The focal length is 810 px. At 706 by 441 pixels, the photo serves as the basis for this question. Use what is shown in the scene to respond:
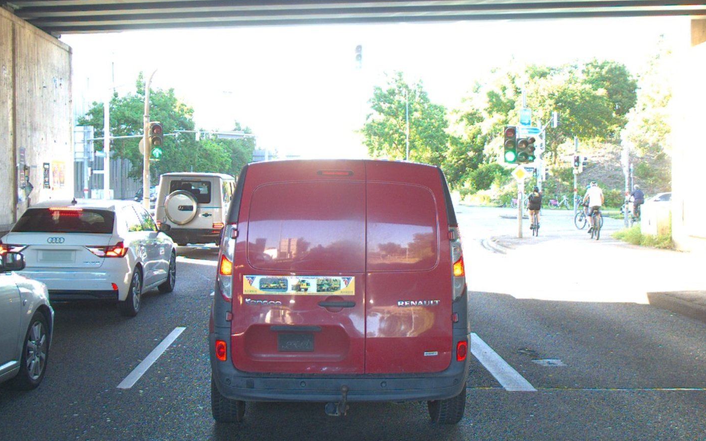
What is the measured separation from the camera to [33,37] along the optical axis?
17239 mm

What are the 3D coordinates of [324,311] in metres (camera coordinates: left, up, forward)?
(0.18, -0.55, 5.09)

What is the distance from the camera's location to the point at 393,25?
1884 cm

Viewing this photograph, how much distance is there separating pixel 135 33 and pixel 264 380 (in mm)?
16109

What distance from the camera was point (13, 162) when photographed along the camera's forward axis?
16.3 metres

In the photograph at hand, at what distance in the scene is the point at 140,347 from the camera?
821cm

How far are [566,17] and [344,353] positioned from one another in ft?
48.9

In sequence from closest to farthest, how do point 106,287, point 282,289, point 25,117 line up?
point 282,289
point 106,287
point 25,117

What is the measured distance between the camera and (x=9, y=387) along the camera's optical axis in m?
6.22

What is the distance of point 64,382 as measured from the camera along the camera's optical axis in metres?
6.63

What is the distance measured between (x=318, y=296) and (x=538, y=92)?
67.7 metres

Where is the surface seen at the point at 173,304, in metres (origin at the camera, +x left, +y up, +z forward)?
(2.52, -1.12, 11.44)

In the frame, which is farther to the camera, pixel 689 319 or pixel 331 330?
pixel 689 319

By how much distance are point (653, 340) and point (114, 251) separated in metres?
6.31

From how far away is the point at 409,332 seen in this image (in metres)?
5.12

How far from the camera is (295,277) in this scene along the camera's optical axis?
5.11 m

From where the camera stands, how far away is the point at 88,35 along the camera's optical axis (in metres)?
19.6

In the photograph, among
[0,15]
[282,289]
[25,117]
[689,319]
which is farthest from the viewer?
[25,117]

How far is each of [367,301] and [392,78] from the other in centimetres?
7097

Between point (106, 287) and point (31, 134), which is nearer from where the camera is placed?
point (106, 287)

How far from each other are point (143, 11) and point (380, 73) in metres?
59.6

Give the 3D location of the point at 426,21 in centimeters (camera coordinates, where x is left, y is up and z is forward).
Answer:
(-167, 434, 1851)

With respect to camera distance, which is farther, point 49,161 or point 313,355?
point 49,161
